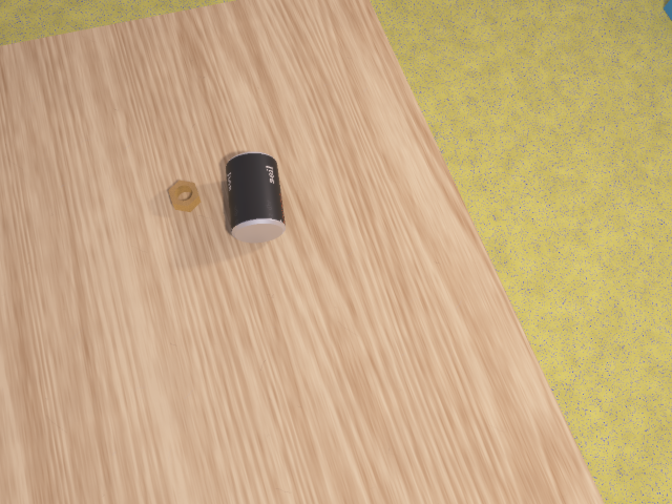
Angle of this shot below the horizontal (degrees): 68
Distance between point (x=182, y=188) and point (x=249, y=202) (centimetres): 13.0
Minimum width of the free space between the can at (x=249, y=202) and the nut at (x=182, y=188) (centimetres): 4.4
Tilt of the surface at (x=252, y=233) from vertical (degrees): 0
